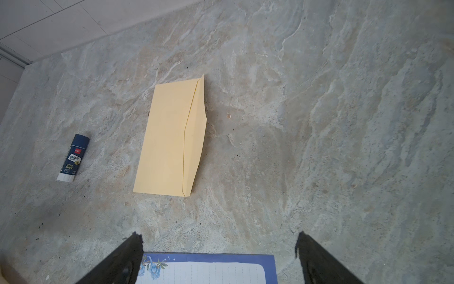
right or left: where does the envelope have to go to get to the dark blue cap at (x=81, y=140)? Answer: Left.
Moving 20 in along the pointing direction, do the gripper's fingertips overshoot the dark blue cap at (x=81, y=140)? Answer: Yep.
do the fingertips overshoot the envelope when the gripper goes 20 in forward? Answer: Yep.
